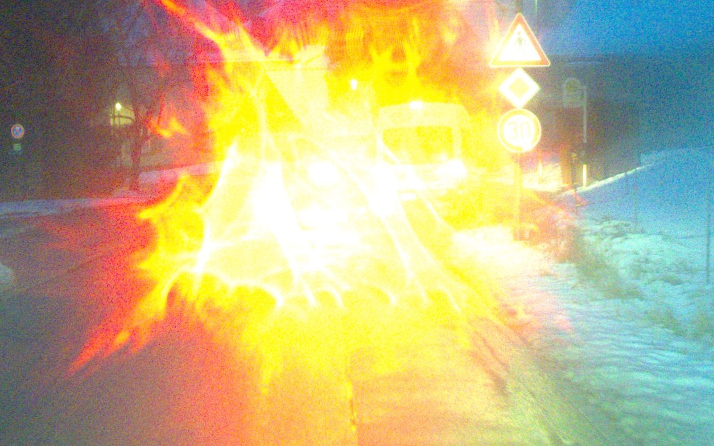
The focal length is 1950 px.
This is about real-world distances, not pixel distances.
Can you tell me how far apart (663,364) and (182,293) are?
875cm

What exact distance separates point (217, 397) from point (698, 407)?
9.77 feet

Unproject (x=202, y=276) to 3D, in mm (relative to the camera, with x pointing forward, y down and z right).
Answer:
(21795, 594, -1731)

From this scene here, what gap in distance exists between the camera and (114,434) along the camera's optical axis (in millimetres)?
10625

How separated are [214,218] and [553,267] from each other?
4.25 metres

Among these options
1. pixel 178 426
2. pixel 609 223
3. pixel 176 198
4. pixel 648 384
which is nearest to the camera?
pixel 178 426

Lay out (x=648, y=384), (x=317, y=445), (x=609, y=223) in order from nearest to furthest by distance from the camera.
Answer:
1. (x=317, y=445)
2. (x=648, y=384)
3. (x=609, y=223)

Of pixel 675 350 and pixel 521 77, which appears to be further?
pixel 521 77

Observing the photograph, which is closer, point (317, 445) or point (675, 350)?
point (317, 445)

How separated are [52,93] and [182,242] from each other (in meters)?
40.9

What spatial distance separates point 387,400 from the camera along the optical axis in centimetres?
1235

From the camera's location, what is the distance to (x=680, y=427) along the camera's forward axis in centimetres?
1062

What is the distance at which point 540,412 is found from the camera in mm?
27013

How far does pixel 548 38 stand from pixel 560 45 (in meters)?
0.18

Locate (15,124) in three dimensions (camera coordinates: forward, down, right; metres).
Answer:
(59.18, -2.98, -10.40)

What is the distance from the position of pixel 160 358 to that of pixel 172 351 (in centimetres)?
12

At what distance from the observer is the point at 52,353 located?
51.2 feet

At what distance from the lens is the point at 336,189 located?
21.8m

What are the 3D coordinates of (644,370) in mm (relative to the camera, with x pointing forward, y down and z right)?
(13385, 1003, 1968)

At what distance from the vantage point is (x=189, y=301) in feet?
71.0

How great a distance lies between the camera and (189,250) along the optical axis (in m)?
21.7

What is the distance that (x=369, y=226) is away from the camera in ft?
71.5

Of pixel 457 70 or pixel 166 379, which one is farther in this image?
pixel 457 70
